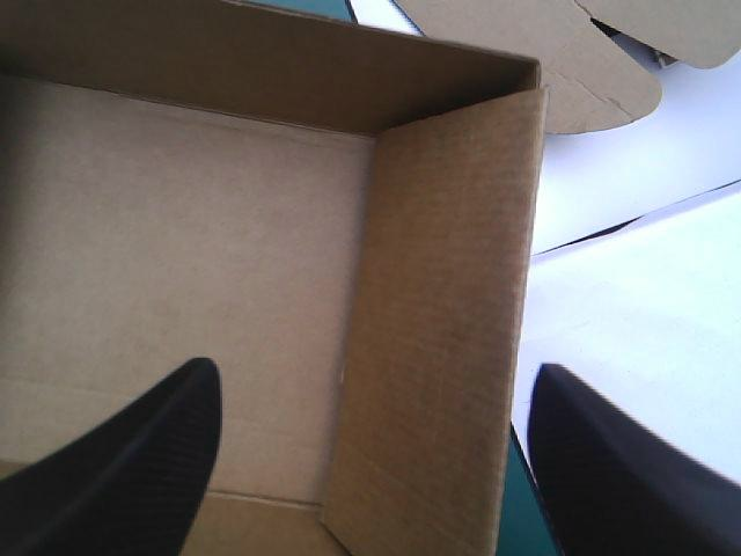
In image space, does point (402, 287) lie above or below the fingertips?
above

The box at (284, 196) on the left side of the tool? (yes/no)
yes

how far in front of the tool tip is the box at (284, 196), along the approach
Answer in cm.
around 16.1 cm

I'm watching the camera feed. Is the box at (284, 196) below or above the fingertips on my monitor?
above

